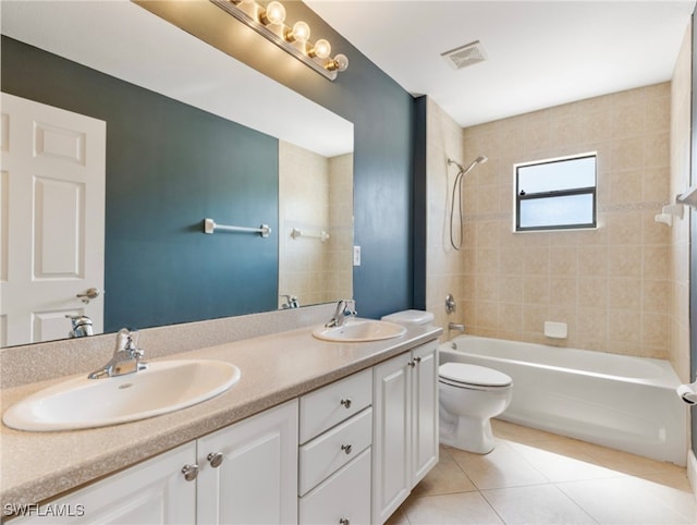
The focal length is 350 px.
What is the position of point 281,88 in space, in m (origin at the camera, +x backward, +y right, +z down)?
(-1.64, -0.32, -0.82)

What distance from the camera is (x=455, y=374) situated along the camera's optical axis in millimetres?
2266

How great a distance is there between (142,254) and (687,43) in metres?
2.99

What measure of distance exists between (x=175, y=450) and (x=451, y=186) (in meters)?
2.94

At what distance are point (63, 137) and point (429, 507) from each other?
6.84ft

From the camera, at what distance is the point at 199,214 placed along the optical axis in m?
1.33

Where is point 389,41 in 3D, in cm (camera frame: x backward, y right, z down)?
(-203, 24, -130)

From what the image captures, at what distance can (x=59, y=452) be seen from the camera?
24.0 inches

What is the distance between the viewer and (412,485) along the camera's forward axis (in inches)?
62.1

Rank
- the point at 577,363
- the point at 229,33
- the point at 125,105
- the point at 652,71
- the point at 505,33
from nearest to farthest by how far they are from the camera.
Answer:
the point at 125,105
the point at 229,33
the point at 505,33
the point at 652,71
the point at 577,363

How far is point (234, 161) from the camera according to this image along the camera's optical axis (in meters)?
1.47

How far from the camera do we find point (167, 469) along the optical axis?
707mm

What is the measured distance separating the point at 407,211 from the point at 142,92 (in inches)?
74.4

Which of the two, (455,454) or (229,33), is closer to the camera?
(229,33)

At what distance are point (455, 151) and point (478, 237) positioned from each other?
84 cm

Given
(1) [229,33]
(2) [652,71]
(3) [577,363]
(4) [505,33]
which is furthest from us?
(3) [577,363]

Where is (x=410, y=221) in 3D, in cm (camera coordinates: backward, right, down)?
(-269, 48, -32)

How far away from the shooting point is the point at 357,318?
6.75 feet

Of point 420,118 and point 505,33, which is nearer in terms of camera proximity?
point 505,33

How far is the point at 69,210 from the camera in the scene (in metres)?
0.99

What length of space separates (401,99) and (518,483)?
100 inches

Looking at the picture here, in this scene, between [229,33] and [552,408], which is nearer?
[229,33]

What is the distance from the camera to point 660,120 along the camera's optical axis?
252cm
